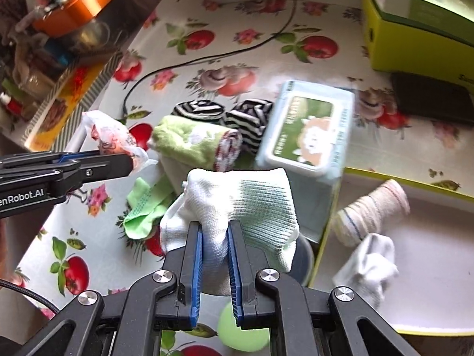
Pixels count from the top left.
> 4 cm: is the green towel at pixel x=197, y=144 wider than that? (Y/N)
Y
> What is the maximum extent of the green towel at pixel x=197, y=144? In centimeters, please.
~11.3 cm
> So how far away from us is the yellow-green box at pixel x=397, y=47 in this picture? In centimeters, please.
~24.5 cm
